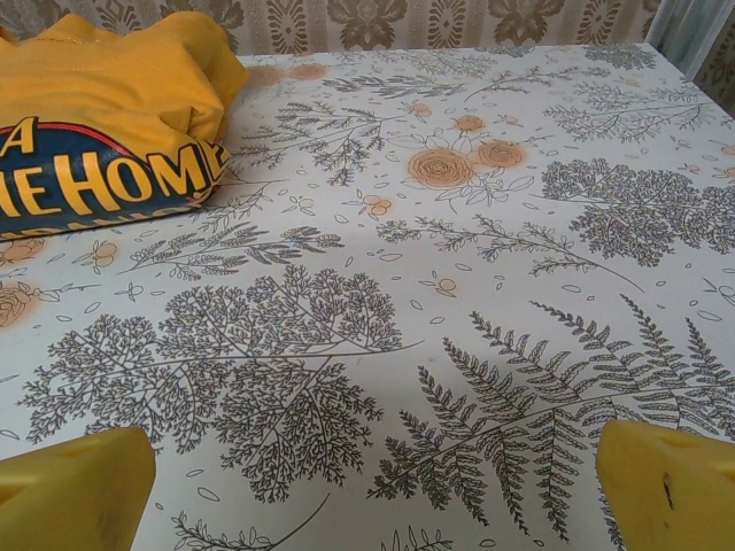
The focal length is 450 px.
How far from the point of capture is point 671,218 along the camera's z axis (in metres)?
0.243

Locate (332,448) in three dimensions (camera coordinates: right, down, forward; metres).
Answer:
(-0.014, 0.063, 0.164)

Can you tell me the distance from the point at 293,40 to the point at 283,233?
25.0 cm

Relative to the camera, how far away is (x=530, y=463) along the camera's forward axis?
0.160 metres

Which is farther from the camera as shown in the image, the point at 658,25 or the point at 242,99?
the point at 658,25

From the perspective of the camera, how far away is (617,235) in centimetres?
23.4

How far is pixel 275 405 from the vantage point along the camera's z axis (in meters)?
0.175

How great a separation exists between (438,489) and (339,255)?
0.387ft

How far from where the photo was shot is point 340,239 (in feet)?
0.769

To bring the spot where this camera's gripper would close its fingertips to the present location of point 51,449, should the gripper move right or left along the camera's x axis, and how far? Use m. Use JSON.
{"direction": "left", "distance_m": 0.059}

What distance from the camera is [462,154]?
0.283 m

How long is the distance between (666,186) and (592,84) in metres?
0.125

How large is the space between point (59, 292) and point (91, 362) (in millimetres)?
49

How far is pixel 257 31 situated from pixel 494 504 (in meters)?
0.405

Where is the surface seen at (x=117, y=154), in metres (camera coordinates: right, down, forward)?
(-0.113, -0.054, 0.198)

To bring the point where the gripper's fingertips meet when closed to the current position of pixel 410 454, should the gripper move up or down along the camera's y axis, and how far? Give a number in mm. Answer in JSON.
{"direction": "down", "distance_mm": 29}

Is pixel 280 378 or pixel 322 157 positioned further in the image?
pixel 322 157

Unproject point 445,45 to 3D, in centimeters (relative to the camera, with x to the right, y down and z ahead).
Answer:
(6.9, -21.4, 41.4)

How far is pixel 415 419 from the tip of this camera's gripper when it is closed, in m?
0.082

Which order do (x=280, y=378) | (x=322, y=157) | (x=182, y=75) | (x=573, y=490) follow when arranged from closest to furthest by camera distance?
1. (x=573, y=490)
2. (x=280, y=378)
3. (x=182, y=75)
4. (x=322, y=157)

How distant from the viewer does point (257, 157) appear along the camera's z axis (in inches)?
11.12

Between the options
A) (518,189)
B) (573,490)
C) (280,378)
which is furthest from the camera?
(518,189)

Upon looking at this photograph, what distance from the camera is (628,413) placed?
0.171 metres

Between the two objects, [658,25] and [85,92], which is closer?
[85,92]

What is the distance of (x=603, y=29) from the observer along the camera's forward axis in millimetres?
413

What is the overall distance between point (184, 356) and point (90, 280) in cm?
7.2

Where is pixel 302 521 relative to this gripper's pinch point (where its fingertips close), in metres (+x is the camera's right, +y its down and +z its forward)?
(-0.024, 0.046, 0.055)
